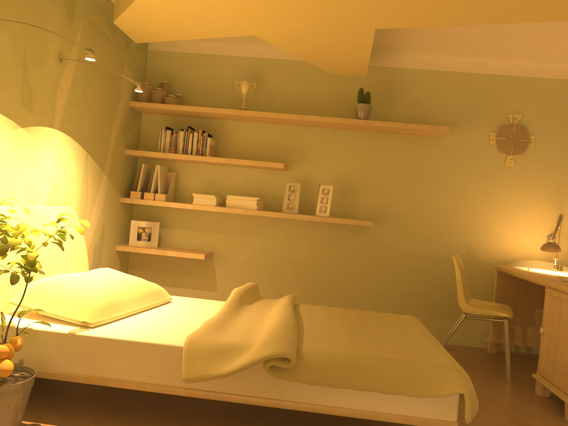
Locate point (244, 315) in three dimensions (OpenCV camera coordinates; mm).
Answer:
(-212, 549, 2626)

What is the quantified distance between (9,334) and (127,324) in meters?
0.50

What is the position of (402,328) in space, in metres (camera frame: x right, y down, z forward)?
(0.65, 0.63, 2.68)

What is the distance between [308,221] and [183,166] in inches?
47.3

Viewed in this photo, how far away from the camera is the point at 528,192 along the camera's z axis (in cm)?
411

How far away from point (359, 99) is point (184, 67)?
1.57 metres

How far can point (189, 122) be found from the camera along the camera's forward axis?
4.33 metres

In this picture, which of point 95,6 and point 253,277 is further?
point 253,277

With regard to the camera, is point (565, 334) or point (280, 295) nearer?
point (565, 334)

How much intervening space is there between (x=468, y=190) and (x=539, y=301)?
3.43 feet

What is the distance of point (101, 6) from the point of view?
11.3 feet

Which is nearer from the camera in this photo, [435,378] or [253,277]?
[435,378]

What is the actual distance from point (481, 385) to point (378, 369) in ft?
4.96

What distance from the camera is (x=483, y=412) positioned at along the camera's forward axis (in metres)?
2.70

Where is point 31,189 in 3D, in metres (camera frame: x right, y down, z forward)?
(-1.45, -0.14, 2.83)

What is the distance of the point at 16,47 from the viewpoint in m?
2.58

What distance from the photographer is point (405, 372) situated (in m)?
2.01

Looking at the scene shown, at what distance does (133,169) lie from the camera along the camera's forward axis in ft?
14.1

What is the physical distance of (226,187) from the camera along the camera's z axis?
431 cm

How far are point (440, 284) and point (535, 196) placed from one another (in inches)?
42.6

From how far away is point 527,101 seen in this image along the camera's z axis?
411cm

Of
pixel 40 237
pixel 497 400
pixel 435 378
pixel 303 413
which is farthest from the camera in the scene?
pixel 497 400

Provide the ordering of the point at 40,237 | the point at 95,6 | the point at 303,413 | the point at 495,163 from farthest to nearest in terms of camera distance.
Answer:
the point at 495,163, the point at 95,6, the point at 40,237, the point at 303,413
